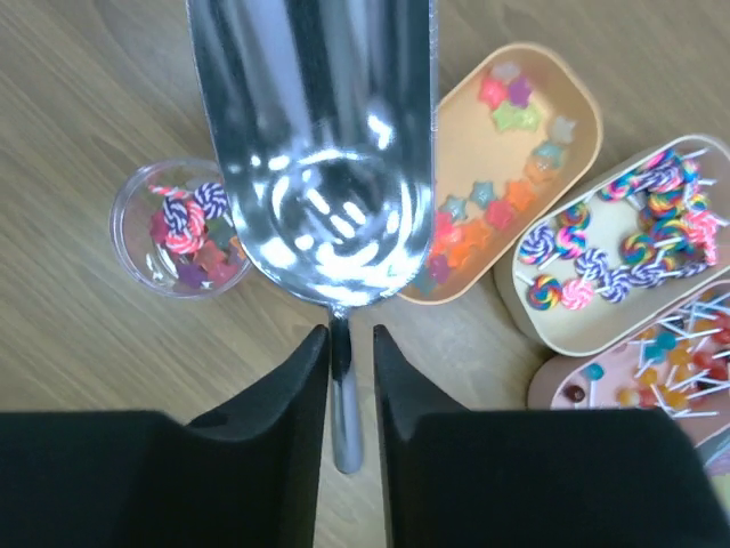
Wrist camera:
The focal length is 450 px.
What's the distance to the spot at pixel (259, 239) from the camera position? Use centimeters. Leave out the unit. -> 13.9
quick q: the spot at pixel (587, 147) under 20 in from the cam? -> Yes
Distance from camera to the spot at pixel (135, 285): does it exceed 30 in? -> No
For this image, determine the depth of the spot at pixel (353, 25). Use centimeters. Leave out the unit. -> 11.2
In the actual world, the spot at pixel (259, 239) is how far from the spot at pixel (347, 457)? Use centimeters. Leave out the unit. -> 8.3
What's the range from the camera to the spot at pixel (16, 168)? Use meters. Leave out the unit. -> 0.298
